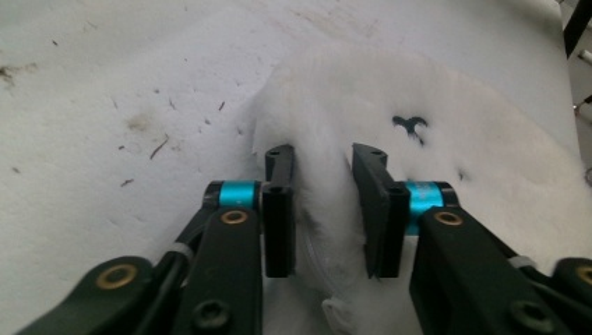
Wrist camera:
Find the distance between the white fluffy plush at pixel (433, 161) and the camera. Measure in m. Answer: 0.154 metres
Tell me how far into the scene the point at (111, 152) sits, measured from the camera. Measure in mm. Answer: 109 millimetres
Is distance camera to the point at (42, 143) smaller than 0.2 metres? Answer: yep
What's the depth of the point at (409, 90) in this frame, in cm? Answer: 17.2 centimetres
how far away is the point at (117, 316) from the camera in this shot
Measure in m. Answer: 0.048 metres
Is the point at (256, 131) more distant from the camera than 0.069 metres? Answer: yep
